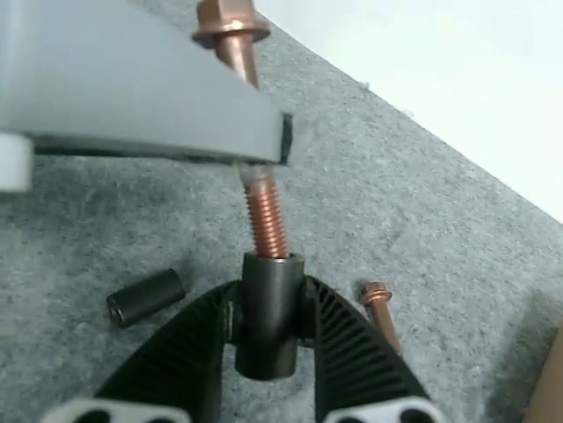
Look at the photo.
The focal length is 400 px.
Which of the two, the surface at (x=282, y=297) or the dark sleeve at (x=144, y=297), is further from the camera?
The dark sleeve at (x=144, y=297).

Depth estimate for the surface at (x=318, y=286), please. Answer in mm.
It's about 124 mm away.

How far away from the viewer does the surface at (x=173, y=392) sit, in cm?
Estimated at 7.8 cm.

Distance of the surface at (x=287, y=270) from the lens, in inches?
It's about 4.6 in away.

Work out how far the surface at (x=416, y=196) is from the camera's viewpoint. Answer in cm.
About 35.4 cm from the camera.

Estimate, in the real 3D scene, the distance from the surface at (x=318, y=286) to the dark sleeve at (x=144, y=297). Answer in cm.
~10.7 cm

